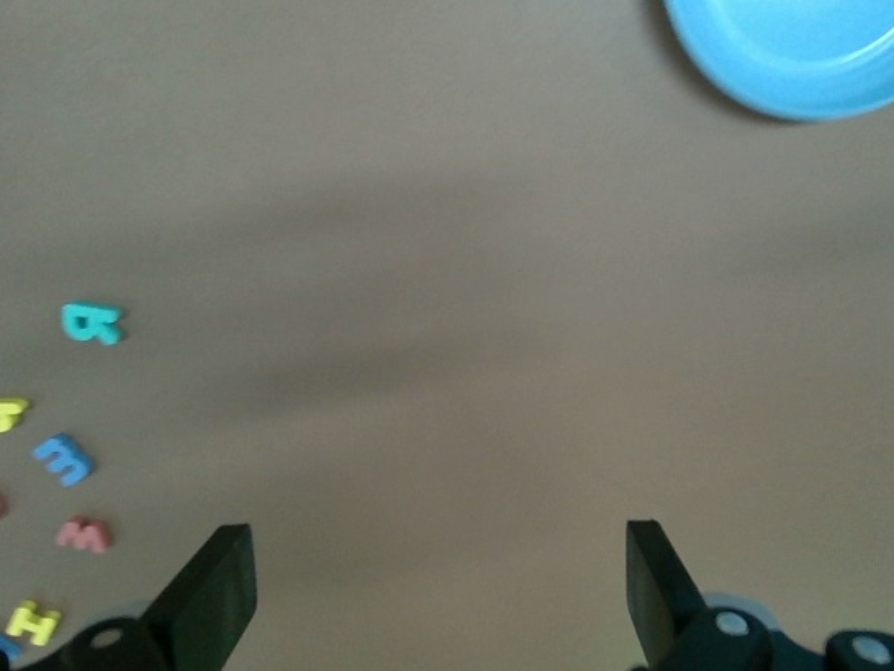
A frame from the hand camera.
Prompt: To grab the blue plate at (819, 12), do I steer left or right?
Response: right

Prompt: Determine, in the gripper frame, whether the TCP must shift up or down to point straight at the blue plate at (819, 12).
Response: up

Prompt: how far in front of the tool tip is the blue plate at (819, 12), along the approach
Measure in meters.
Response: 0.221

